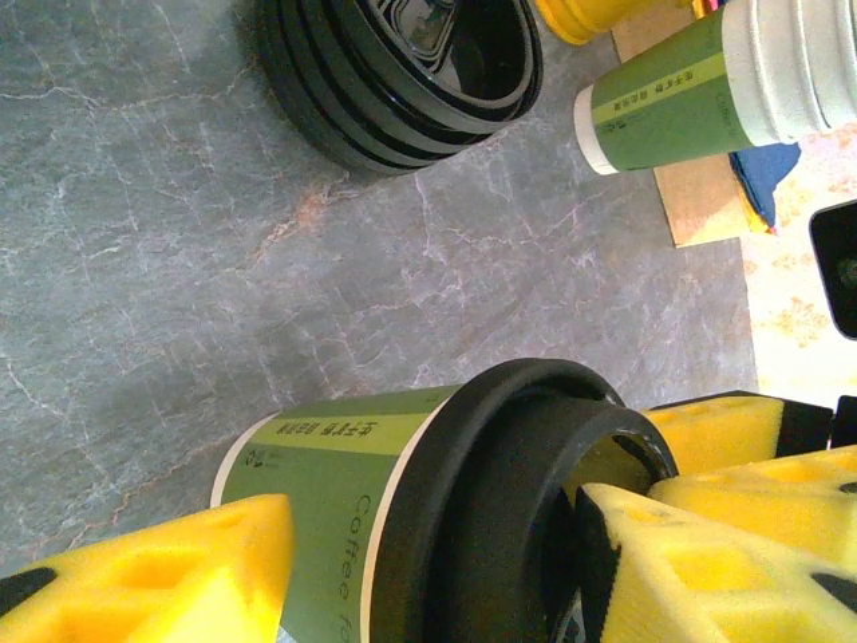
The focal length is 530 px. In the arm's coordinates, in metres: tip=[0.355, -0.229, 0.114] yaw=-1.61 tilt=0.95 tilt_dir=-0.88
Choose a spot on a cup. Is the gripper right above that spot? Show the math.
Cup: at (335, 494)
Spot straight below the gripper: (428, 517)
Gap right in the picture ≈ -0.004 m
Gap up in the picture ≈ 0.002 m
Picture right, in the arm's axes = (cos(yaw), sin(yaw)) = (cos(-1.61), sin(-1.61)) = (-0.039, -0.999)
Picture up, in the arm's axes = (-sin(yaw), cos(yaw)) = (0.999, -0.039)
Move = gap right × picture right + gap up × picture up = -0.004 × (-0.039, -0.999) + 0.002 × (0.999, -0.039) = (0.002, 0.004) m
New position = tip + move = (0.355, -0.229) + (0.002, 0.004) = (0.357, -0.225) m
Length of the move = √(0.002² + 0.004²) = 0.004 m
Lined up (within 0.02 m)? 0.004 < 0.02, so yes
